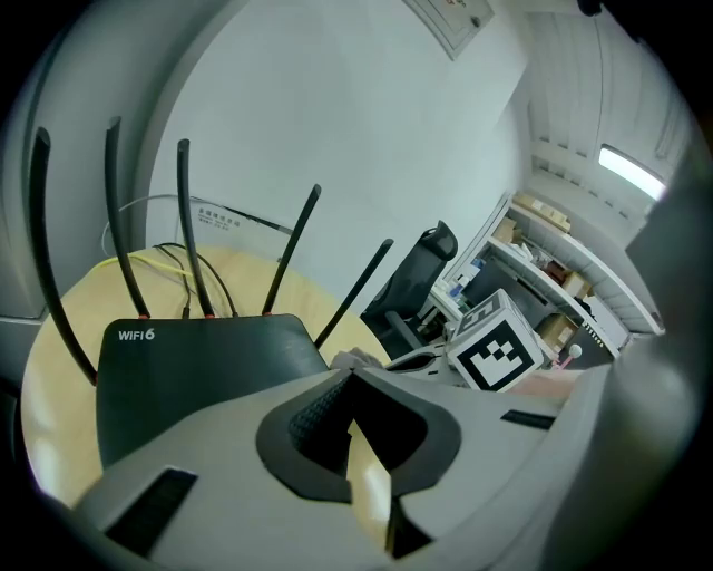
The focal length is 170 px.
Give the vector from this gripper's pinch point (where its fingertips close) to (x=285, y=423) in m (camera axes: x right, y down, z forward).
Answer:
(-0.032, -0.004, -0.064)

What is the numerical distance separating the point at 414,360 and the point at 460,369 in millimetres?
104

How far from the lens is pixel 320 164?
0.377 metres

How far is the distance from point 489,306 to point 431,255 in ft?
3.101

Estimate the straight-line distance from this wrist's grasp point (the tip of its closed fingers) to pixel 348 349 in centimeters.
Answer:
23.4

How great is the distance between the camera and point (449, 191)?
671 millimetres

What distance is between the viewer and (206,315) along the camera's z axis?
16.9 cm

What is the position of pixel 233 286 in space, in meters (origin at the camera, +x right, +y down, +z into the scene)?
(-0.233, 0.009, 0.283)

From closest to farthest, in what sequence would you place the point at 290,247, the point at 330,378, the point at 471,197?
the point at 330,378, the point at 290,247, the point at 471,197

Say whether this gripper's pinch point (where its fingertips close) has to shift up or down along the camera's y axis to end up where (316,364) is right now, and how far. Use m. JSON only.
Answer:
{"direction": "down", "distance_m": 0.057}

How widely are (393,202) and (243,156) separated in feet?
1.557

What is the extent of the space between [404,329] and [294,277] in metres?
0.507

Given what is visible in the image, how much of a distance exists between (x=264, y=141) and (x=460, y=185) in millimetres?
858

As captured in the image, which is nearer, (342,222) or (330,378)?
(330,378)

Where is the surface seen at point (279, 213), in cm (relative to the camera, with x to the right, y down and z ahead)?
(-20.1, -18.1, 40.7)

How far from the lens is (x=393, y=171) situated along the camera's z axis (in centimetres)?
47.6

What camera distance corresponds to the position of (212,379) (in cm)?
11.8

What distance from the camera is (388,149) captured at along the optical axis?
42.2 centimetres

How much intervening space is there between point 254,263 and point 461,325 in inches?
17.00

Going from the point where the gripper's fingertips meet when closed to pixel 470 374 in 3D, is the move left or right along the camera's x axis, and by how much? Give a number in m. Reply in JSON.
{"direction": "right", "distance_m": 0.092}

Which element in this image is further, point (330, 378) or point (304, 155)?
point (304, 155)

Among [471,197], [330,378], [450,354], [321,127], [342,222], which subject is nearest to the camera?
[330,378]

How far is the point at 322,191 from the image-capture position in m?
0.424

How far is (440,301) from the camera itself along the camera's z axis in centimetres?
117.5

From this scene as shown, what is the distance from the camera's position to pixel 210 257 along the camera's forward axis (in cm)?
29.7

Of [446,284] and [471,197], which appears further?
[446,284]

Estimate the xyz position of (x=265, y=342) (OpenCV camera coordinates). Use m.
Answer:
(-0.111, 0.077, 0.189)
